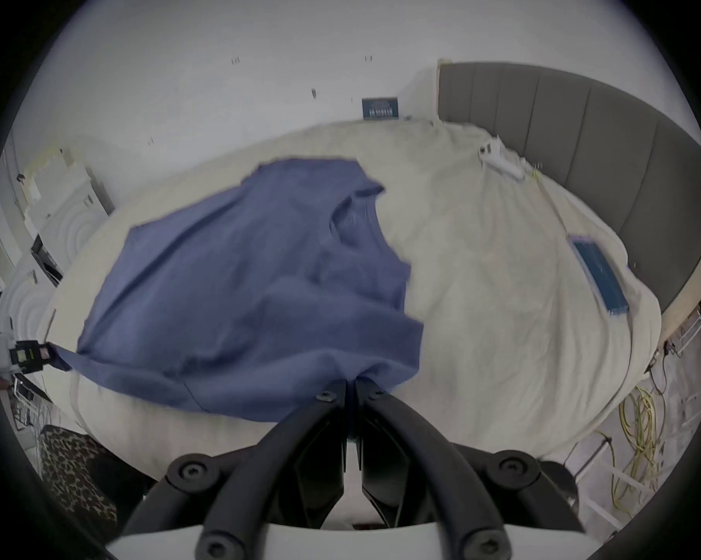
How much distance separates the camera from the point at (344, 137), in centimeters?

61.6 centimeters from the camera.

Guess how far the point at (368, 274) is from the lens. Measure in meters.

0.236 meters.

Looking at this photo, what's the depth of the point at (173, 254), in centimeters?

Roughly 31.7 centimeters from the viewpoint.

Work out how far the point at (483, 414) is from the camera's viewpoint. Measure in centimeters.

Its depth is about 13.9 centimeters.

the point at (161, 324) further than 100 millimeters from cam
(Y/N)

Y

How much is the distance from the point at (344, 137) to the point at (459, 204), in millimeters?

Around 498 millimeters.

